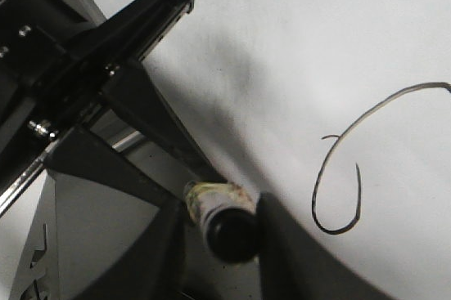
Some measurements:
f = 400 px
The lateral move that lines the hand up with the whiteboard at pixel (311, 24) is 0.062 meters right.
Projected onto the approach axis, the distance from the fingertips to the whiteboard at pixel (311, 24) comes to 0.163 meters.
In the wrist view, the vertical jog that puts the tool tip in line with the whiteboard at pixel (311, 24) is 0.037 meters up.
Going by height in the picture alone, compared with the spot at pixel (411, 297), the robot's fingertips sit higher.
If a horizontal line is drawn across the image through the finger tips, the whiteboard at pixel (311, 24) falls above it.
